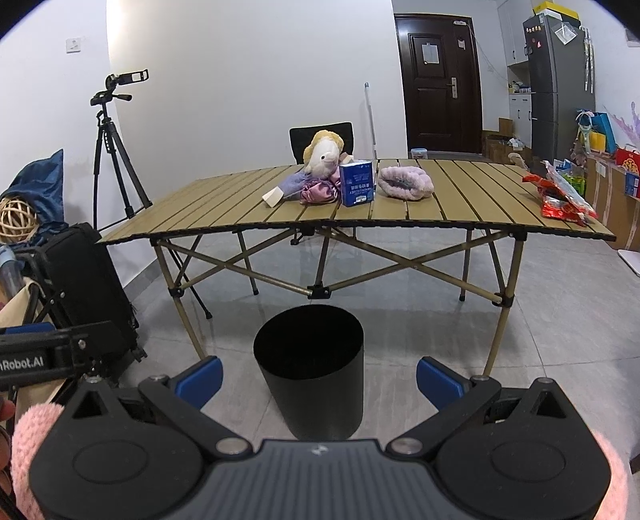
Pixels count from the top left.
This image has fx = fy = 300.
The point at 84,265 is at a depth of 71 cm.
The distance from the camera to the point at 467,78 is 301 cm.
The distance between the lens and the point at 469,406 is 7 cm.
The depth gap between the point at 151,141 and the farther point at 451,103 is 110 cm.
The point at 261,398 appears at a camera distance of 79 cm.
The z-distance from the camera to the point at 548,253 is 122 cm.
